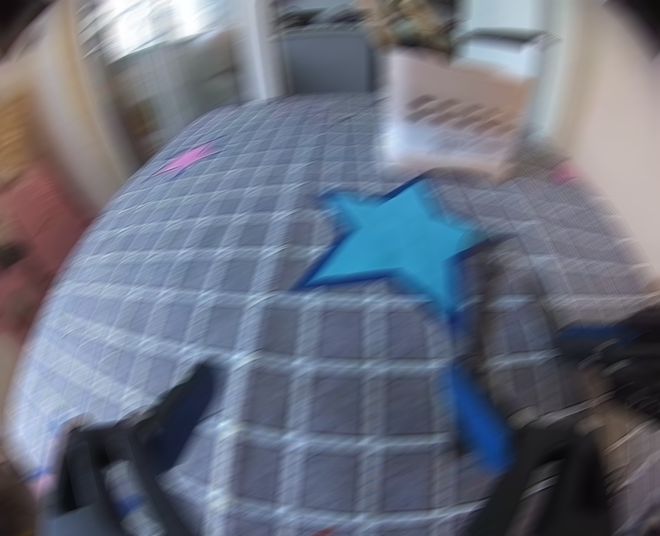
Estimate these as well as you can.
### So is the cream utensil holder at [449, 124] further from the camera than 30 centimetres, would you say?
No.

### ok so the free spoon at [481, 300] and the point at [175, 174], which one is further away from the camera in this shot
The point at [175, 174].

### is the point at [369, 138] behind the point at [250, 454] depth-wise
Yes.

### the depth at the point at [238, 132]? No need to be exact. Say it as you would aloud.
Thirty-eight centimetres.

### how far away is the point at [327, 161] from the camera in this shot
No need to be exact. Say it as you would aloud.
Twenty-eight centimetres.

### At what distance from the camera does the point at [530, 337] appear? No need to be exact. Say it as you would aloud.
Fourteen centimetres.

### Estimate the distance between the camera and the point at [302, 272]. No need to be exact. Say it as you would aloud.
Eighteen centimetres.

